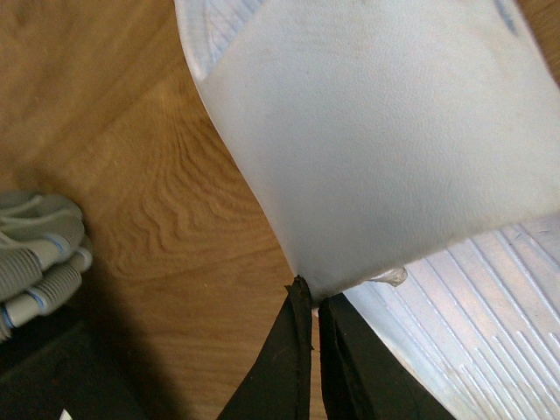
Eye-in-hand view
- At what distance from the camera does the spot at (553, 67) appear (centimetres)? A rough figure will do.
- It's 10 centimetres away.
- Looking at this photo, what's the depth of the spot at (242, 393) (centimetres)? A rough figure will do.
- It's roughly 6 centimetres from the lens.
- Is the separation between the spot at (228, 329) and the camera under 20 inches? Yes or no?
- Yes
